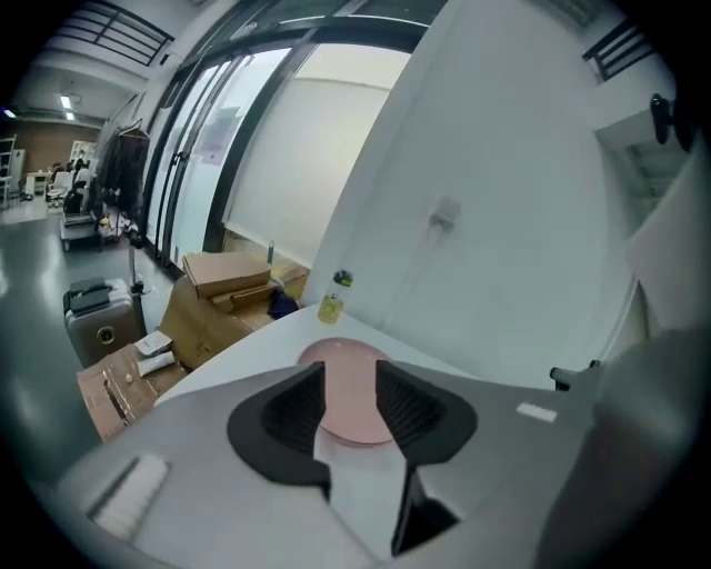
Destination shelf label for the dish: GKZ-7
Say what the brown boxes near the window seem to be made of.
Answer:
They seem to be made of cardboard.
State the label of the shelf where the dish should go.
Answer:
The dish should go to the shelf labelled GKZ-7.
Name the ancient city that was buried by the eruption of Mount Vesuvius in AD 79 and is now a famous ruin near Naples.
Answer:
Pompeii
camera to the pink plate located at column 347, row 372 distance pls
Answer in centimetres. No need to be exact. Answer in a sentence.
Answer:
It's 36 cm away.
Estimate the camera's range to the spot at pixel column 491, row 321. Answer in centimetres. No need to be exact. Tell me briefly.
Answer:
Maybe 58 cm.
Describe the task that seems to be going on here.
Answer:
The gripper seems to be picking up or placing a pink plate on a white table.
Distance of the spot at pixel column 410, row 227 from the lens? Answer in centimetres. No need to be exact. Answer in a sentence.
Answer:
That's 56 cm.
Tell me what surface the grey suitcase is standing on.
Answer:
On the floor
